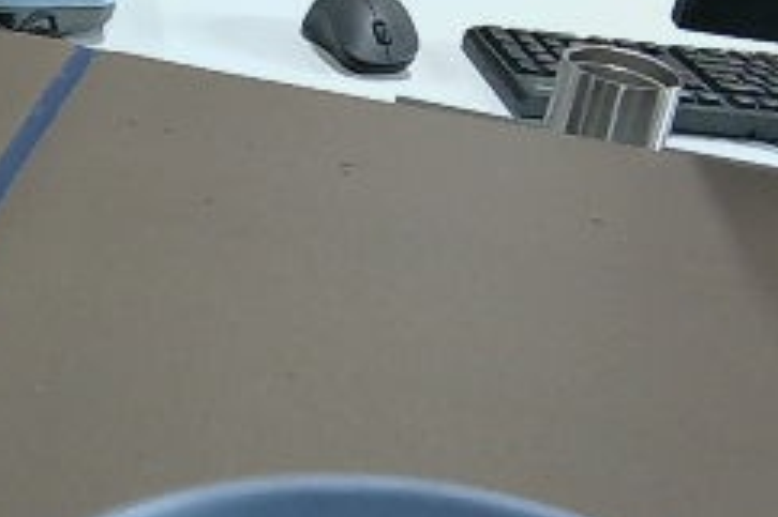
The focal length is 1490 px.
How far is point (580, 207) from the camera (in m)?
0.59
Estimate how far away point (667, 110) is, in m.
0.69
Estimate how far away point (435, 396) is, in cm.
44.6
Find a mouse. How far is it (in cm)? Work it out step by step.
Pixel: (355, 24)
Opposite edges: (303, 30), (416, 30)
Size in the image = 416 - 303 = 113 px
True size: about 7.8 cm
Depth = focal length * true size / size in the image = 1490 * 7.8 / 113 = 102.8 cm
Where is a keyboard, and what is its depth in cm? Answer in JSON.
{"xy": [741, 94], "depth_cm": 101.9}
